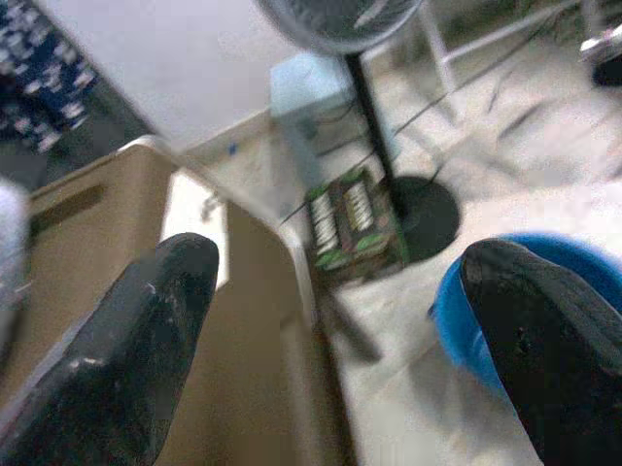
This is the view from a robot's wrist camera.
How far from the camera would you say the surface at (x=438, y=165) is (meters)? ~1.098 m.
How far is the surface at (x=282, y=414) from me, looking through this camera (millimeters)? ~284 mm.
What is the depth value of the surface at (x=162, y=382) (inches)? ~2.8 in.
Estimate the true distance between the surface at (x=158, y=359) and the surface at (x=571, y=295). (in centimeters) ~7.2 cm.
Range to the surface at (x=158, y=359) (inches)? ~2.7 in.
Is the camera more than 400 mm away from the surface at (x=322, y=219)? Yes.
